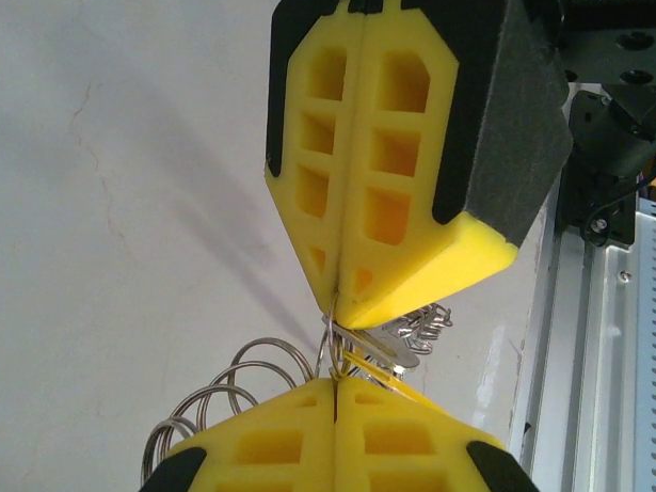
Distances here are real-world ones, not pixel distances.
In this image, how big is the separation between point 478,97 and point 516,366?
31.8 centimetres

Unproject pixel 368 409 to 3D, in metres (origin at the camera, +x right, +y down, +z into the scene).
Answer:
(0.007, 0.029, 0.075)

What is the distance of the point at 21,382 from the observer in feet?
0.990

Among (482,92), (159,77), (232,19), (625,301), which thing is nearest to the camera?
(482,92)

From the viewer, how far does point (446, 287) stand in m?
0.088

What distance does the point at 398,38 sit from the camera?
7.0 cm

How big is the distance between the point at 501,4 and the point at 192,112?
424mm

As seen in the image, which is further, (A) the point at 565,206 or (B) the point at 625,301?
(A) the point at 565,206

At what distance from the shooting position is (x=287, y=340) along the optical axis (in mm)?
329

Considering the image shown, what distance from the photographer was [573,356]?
0.336 meters

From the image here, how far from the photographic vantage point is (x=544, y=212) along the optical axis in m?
0.400

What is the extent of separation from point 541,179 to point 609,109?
35.9 cm

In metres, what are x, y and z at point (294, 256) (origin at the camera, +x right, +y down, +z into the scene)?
(-0.028, 0.009, 0.363)

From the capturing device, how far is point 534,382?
325 mm

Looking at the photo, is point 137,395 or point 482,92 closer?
point 482,92

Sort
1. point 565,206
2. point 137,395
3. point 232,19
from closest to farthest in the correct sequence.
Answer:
point 137,395 < point 565,206 < point 232,19

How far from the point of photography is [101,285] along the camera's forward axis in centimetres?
34.1

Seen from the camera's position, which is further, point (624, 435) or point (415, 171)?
point (624, 435)

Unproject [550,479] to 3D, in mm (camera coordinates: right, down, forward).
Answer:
(157, 165, 293)

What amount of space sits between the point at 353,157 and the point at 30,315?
0.348 meters

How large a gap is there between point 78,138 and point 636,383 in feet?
1.777

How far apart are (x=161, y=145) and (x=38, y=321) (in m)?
0.190

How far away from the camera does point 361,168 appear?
79 mm
